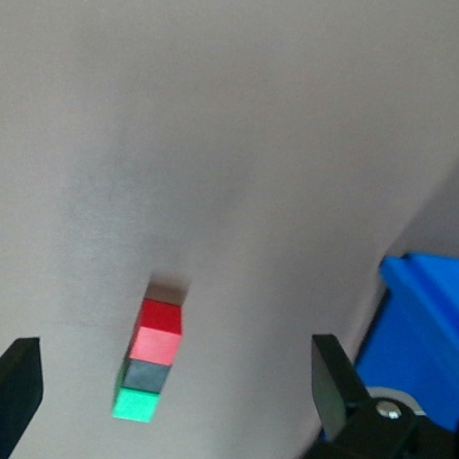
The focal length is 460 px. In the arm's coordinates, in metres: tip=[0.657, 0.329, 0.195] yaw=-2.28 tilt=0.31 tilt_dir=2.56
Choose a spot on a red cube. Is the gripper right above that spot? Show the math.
Red cube: at (159, 330)
Going straight down, the gripper lands at: (178, 147)
Gap right in the picture ≈ -0.019 m
Gap up in the picture ≈ -0.141 m
Picture right, in the arm's axes = (cos(yaw), sin(yaw)) = (cos(-2.28), sin(-2.28)) = (-0.651, -0.759)
Picture up, in the arm's axes = (-sin(yaw), cos(yaw)) = (0.759, -0.651)
Move = gap right × picture right + gap up × picture up = -0.019 × (-0.651, -0.759) + (-0.141) × (0.759, -0.651) = (-0.095, 0.106) m
New position = tip + move = (0.657, 0.329) + (-0.095, 0.106) = (0.562, 0.435) m
Length of the move = √((-0.095)² + 0.106²) = 0.142 m
Lined up (within 0.02 m)? 0.142 ≥ 0.02, so no
